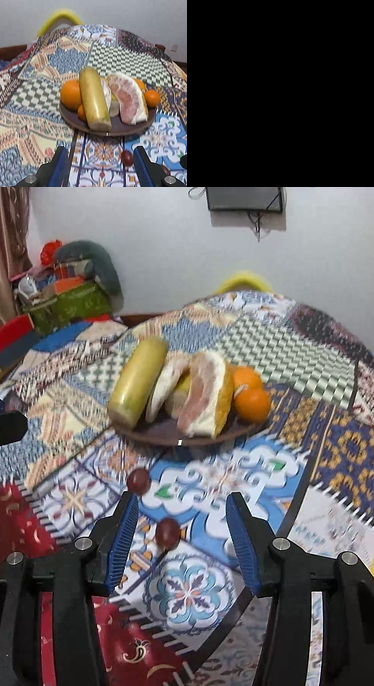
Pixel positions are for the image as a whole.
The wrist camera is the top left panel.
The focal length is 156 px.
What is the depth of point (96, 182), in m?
0.20
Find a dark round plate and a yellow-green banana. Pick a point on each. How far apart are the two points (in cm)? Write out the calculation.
Dark round plate: pixel (127, 128), depth: about 25.6 cm
Yellow-green banana: pixel (93, 99), depth: about 23.5 cm
Difference in the image plane: about 7.3 cm
Depth difference = 25.6 - 23.5 = 2.1 cm
Straight-line distance = sqrt(difference in the image plane^2 + depth difference^2) = sqrt(7.3^2 + 2.1^2) = 7.6 cm
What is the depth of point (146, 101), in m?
0.29
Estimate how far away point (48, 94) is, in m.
0.33
